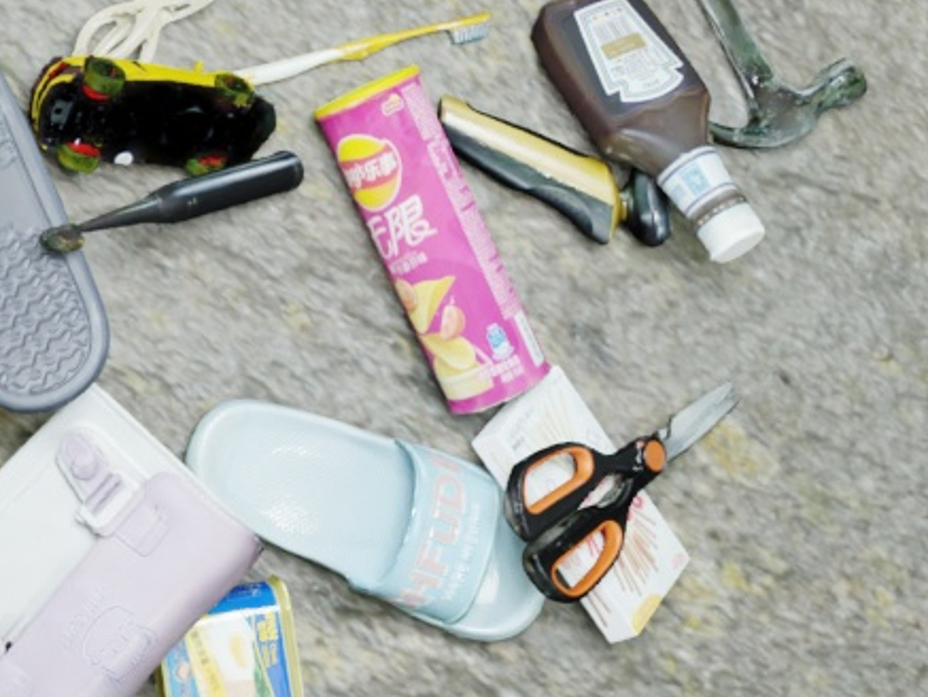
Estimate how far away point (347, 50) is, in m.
1.23
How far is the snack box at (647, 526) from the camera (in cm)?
122.8
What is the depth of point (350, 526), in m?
1.16
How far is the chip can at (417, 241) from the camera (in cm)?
121.4
